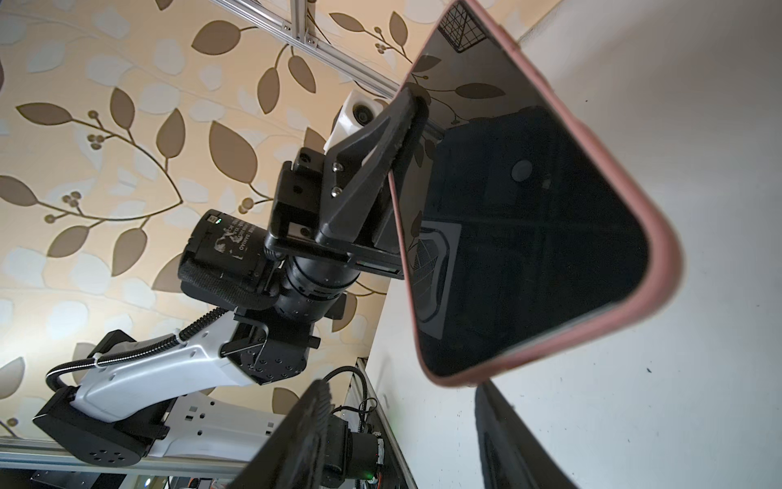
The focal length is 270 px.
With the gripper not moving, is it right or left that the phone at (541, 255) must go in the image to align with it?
left
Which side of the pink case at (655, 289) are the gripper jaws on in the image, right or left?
left
